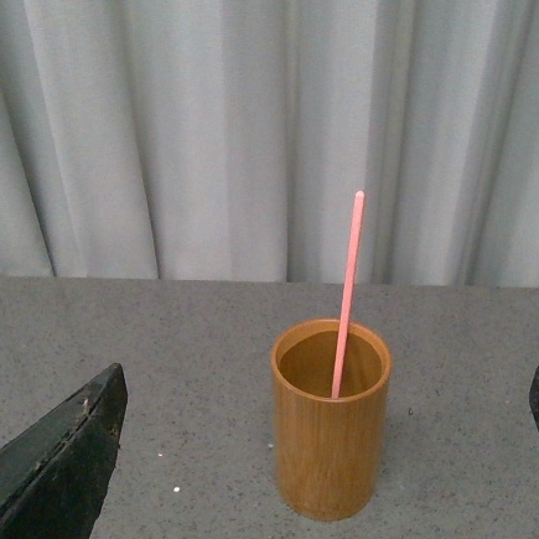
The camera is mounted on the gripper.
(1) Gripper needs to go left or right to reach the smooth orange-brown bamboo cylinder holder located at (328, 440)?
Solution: The smooth orange-brown bamboo cylinder holder located at (328, 440)? right.
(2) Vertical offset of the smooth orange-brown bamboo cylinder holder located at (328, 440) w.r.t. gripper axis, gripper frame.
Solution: Go 186 millimetres down.
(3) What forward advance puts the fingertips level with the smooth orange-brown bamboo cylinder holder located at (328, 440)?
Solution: Around 143 millimetres to go.
